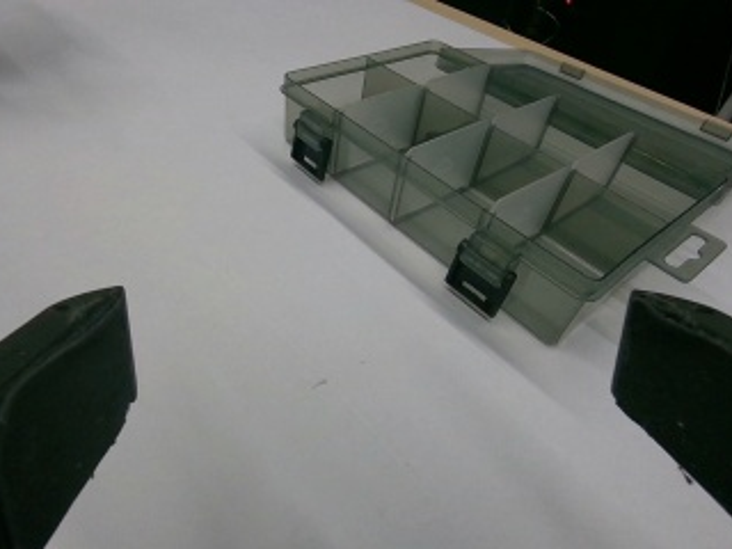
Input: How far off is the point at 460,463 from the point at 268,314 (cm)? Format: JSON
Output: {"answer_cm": 9.2}
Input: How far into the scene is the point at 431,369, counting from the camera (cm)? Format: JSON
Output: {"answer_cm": 19.4}
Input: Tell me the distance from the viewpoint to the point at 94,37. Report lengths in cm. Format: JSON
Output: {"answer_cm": 36.9}
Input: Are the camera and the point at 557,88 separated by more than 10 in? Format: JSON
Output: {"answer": true}
